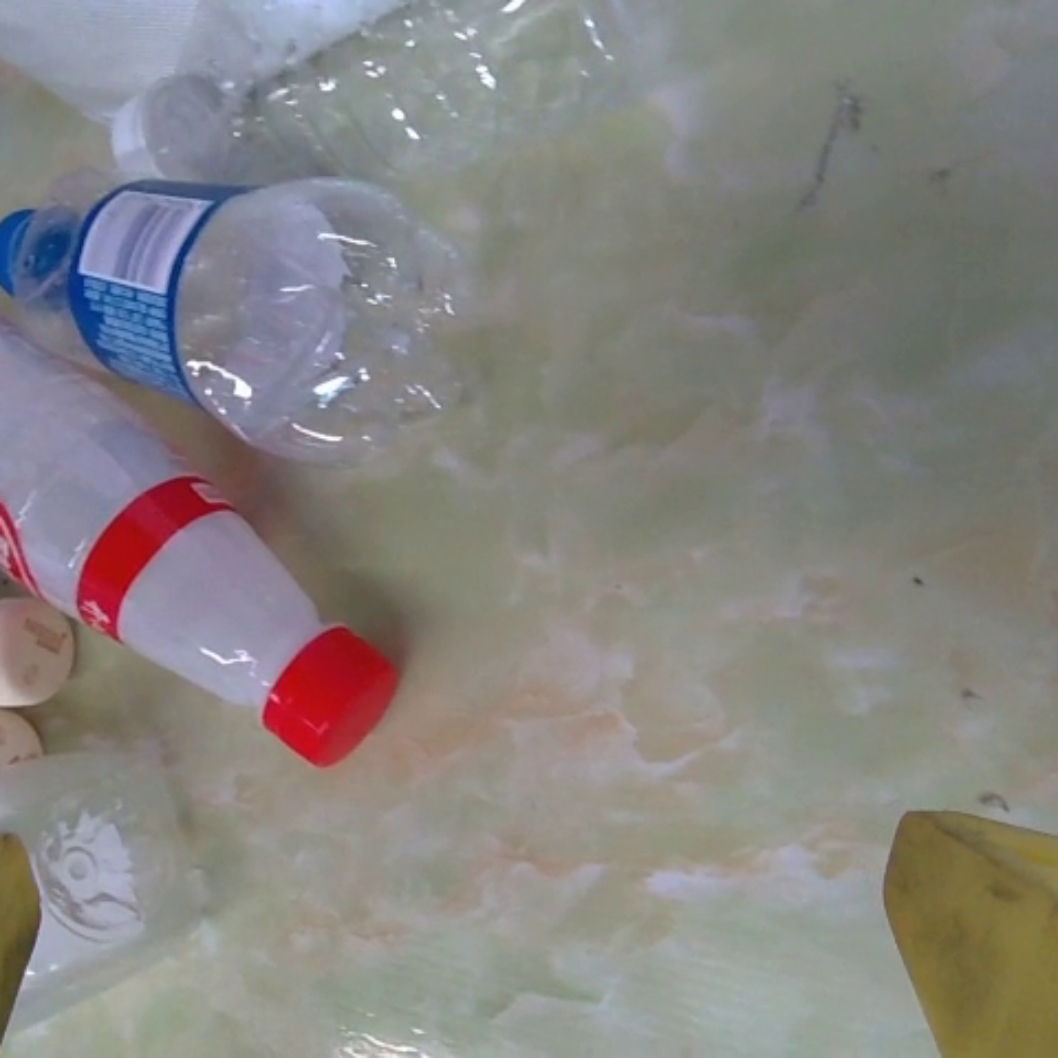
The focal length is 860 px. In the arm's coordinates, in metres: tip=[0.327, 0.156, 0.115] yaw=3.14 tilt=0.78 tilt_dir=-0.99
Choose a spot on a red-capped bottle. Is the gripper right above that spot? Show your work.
Red-capped bottle: at (106, 519)
Spot straight below the gripper: (690, 779)
Gap right in the picture ≈ -0.124 m
Gap up in the picture ≈ 0.063 m
Picture right, in the arm's axes = (cos(yaw), sin(yaw)) = (cos(3.14), sin(3.14)) = (-1.000, 0.002)
Picture up, in the arm's axes = (-sin(yaw), cos(yaw)) = (-0.002, -1.000)
Move = gap right · picture right + gap up · picture up = -0.124 · (-1.000, 0.002) + 0.063 · (-0.002, -1.000) = (0.124, -0.063) m
Target = tip + move = (0.327, 0.156) + (0.124, -0.063) = (0.451, 0.093) m
Distance to move = √(0.124² + (-0.063)²) = 0.139 m
Lined up (within 0.02 m)? 0.139 ≥ 0.02, so no
